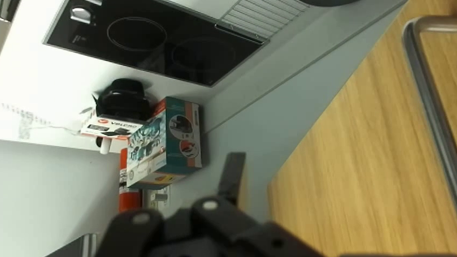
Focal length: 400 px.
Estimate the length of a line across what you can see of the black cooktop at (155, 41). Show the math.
Physical span ≈ 48.4 cm
Endpoints: (64, 5), (230, 71)
Span in pixels = √((230 − 64)² + (71 − 5)²) = 179 px
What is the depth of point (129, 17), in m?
0.946
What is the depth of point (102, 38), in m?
1.006
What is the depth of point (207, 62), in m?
1.170
